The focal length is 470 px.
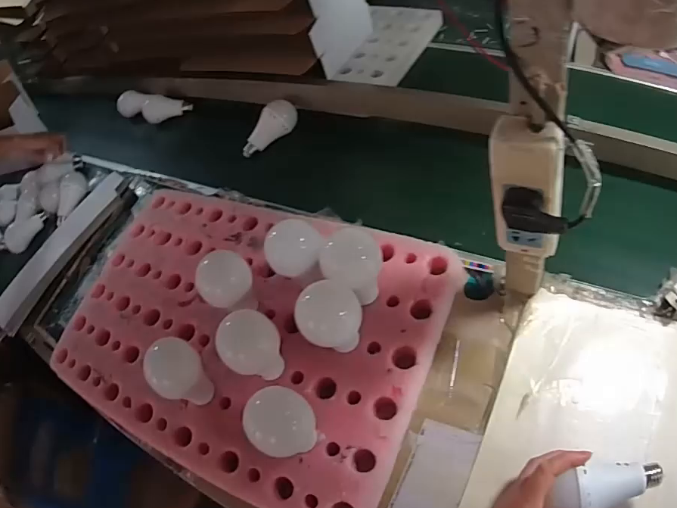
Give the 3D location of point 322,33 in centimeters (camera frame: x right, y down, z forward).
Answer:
(-4.2, -40.6, 79.4)

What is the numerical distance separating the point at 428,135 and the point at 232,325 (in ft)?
1.985

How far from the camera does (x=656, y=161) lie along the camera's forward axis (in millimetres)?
552

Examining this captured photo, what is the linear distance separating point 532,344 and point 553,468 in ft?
0.561

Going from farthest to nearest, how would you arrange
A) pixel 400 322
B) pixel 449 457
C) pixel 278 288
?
pixel 278 288 > pixel 400 322 > pixel 449 457

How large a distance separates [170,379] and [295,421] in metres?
0.149

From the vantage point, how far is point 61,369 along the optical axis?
1.951 feet

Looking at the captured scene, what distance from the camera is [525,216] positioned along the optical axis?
33.1 cm

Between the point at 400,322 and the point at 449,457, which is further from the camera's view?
the point at 400,322

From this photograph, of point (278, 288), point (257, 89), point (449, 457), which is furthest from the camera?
point (257, 89)

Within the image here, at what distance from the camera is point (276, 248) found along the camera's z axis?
1.706 ft

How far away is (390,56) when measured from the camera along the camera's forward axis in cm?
86.6

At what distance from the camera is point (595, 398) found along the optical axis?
433 millimetres

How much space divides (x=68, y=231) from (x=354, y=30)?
70.9 cm

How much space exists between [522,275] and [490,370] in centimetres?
11.3

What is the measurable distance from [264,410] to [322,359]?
4.83 inches

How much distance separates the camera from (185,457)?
1.595 feet

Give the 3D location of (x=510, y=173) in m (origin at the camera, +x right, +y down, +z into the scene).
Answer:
(0.129, -0.061, 0.330)

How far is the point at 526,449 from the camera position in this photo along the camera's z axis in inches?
16.73

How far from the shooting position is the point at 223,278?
517 millimetres

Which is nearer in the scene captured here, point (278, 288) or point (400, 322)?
point (400, 322)

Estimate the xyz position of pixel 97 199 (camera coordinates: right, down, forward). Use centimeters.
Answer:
(-49.9, -10.5, 85.6)
